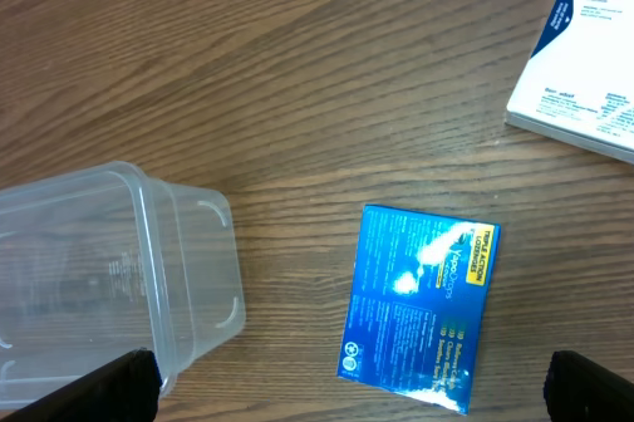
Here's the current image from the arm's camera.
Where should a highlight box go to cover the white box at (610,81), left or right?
Right.
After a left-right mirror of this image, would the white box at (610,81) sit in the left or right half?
Left.
